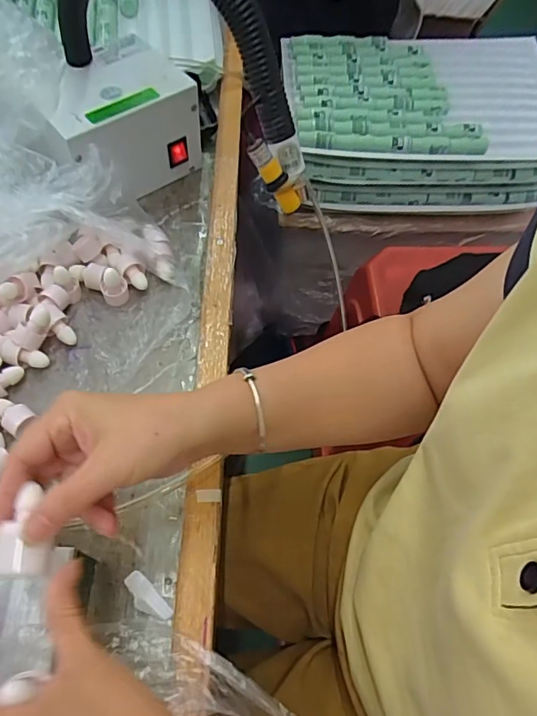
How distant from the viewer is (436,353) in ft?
1.191

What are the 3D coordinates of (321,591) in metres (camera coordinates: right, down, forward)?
(0.051, 0.231, 0.478)

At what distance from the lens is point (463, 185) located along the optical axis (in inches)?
34.21

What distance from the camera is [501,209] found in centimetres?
91.2

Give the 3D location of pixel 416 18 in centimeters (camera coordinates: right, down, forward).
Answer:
(34.2, -79.5, 127.2)

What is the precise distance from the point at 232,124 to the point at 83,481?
527mm

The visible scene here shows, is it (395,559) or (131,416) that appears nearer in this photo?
(131,416)

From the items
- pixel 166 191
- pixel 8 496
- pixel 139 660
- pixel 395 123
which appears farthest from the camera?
pixel 395 123

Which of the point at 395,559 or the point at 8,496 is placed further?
the point at 395,559

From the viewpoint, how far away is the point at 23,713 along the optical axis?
0.674ft

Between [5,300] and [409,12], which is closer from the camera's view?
[5,300]

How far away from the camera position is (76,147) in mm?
499

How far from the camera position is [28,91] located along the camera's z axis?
0.490 m

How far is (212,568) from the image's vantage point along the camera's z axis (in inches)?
14.12

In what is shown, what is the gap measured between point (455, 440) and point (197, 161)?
19.30 inches

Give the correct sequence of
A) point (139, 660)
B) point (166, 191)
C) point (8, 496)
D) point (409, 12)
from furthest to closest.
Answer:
point (409, 12)
point (166, 191)
point (139, 660)
point (8, 496)

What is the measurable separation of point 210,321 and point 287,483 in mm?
181

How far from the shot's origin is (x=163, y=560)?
384 mm

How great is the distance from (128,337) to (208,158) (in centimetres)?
28.1

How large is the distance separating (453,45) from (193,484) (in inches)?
37.44

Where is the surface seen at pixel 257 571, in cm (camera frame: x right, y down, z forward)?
(-1.2, 21.1, 47.5)

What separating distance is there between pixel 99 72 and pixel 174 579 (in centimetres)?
52.2

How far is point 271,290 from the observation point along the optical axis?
1033mm
